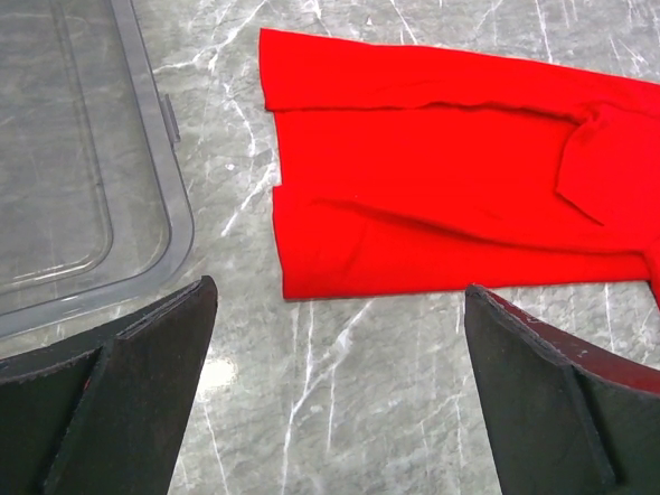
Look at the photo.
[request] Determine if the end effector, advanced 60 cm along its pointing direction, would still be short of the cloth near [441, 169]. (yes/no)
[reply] no
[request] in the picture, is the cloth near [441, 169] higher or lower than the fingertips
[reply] higher
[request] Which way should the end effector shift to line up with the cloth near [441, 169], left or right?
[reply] right
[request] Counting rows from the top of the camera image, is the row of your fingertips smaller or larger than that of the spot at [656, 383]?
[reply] smaller
